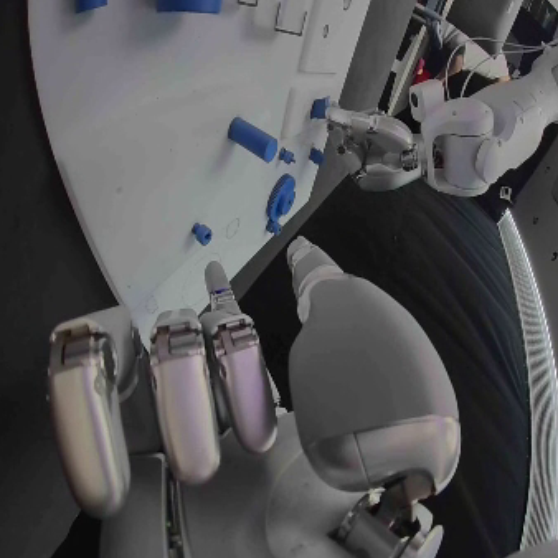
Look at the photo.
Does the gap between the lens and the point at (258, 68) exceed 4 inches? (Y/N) Y
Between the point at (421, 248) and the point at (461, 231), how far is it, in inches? approximately 29.9 inches
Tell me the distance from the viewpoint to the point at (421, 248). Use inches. approximately 43.7 inches
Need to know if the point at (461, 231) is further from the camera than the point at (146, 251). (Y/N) Y
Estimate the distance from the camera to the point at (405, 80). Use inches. approximately 50.0 inches
